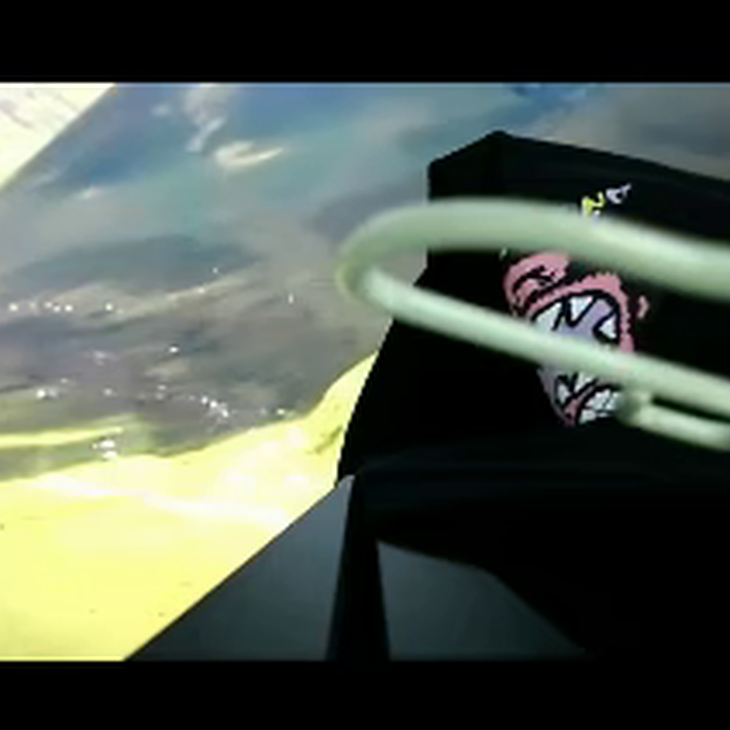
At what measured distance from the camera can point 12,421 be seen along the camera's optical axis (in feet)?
1.329

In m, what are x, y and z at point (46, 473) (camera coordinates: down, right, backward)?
(0.055, -0.161, -0.411)

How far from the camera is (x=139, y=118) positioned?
40.2 centimetres

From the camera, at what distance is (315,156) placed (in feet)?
1.375

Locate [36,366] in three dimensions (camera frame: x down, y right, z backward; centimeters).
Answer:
(0.1, -16.3, -40.5)

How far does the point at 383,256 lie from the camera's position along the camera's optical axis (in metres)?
0.430

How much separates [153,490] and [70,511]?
42mm

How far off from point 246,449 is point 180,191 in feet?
0.443

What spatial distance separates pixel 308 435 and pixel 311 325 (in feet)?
0.190

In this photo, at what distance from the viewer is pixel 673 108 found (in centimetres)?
44.7

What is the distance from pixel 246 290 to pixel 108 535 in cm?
14.5

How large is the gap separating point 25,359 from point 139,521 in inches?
3.93

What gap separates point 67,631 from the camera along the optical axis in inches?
16.57

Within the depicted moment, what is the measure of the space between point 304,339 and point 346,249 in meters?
0.051

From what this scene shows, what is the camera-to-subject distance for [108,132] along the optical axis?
15.75 inches

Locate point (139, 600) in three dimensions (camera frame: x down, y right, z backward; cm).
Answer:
(12.4, -11.8, -42.6)

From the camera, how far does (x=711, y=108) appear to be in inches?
17.73

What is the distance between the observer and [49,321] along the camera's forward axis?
404 mm
